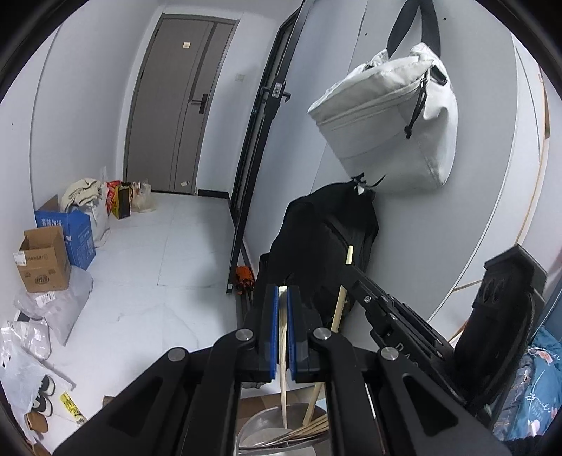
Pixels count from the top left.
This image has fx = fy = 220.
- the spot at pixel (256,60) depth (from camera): 160 centimeters
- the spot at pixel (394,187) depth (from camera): 31 centimeters
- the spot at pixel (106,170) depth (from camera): 143 centimeters
